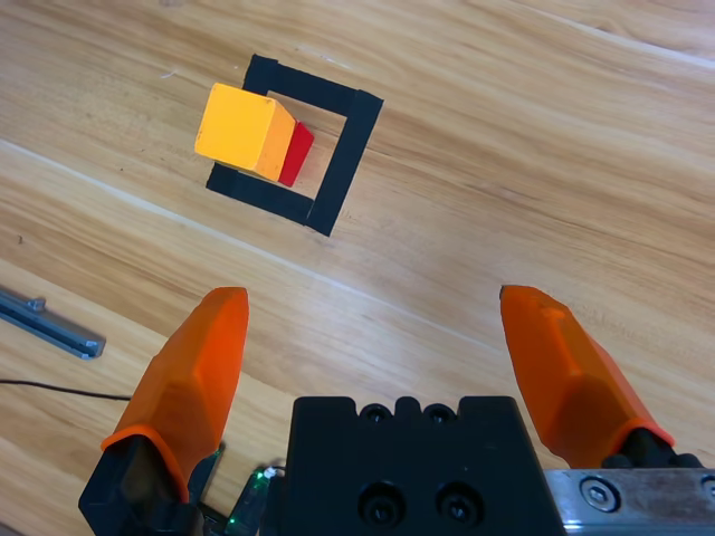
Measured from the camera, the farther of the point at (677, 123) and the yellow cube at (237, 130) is the point at (677, 123).
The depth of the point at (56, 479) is 35.9 centimeters.
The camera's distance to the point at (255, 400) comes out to 32.9 centimeters.
